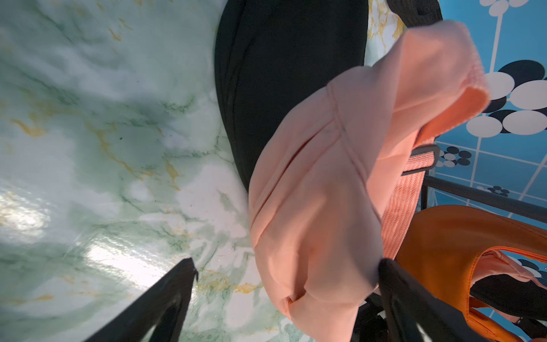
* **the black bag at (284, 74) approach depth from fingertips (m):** 0.107
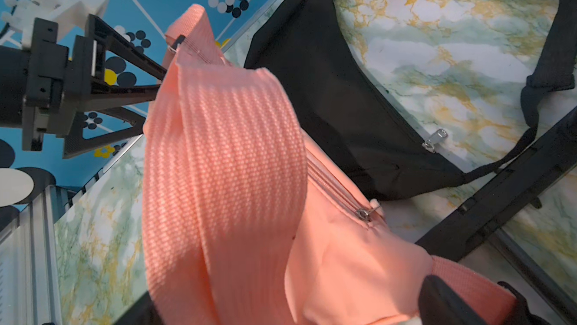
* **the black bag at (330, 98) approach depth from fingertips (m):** 0.246
